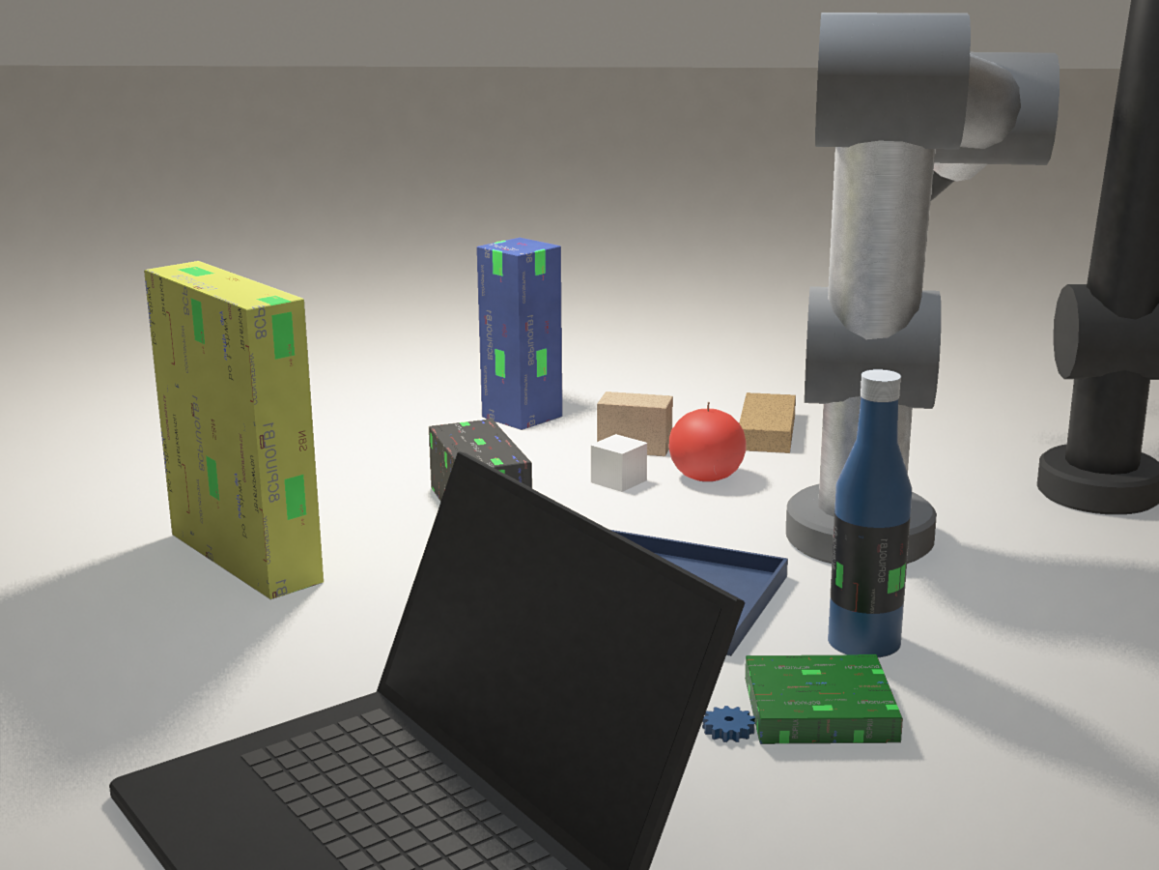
Prompt: Determine whether the cube @ (618,462) is positioned farther from the camera than the surface at (484,588).
Response: yep

Prompt: Determine whether the surface at (341,752) is positioned farther from the camera than the box @ (636,419).
Response: nope

Prompt: Determine whether the surface at (856,633) is positioned farther from the camera than the surface at (199,506).
Response: nope

Prompt: camera to the surface at (39,589) distance pls
Round it.
Response: 135cm

Prompt: Checking: how far is the surface at (291,365) from my camera right now? Round it.
Response: 127cm

Prompt: What depth would a depth sensor at the camera report for the surface at (188,355)? Round it.
Response: 134cm

